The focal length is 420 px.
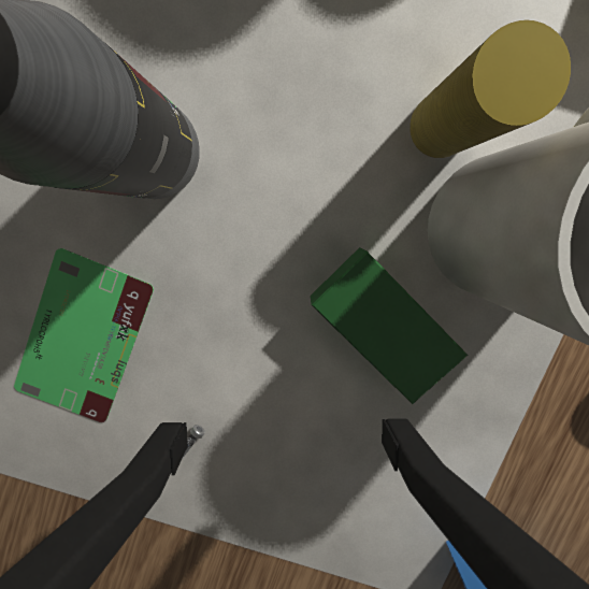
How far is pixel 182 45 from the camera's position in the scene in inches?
7.93

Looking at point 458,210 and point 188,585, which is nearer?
point 458,210

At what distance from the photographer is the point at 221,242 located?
218 mm

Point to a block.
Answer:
(386, 326)

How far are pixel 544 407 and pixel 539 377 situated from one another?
1.9 centimetres

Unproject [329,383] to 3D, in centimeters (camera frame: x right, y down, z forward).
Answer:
(1.9, 4.9, 23.2)

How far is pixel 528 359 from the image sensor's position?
0.748 ft

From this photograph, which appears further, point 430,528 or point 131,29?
point 430,528

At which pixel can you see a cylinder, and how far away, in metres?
(494, 90), 0.132 metres

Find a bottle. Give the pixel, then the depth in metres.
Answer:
(82,111), 0.108 metres

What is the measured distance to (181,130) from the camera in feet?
0.584

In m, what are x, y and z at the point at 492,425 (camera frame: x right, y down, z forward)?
(0.112, 0.074, 0.235)

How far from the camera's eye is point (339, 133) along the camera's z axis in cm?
20.8

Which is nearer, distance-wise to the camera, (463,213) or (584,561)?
(463,213)

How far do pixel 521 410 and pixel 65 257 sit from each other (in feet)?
0.859

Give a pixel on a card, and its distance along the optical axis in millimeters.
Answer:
(82, 335), 228 millimeters

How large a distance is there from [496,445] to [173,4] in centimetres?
28.4

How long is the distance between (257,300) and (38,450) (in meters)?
0.156

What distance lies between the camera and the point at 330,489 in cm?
24.4

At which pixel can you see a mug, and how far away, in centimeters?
(527,229), 12.1 centimeters

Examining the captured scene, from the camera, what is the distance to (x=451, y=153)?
0.193 metres

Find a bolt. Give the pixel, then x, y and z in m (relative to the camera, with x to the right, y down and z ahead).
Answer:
[194,436], at (-0.056, 0.079, 0.232)

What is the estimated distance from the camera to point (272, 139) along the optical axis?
0.685 feet
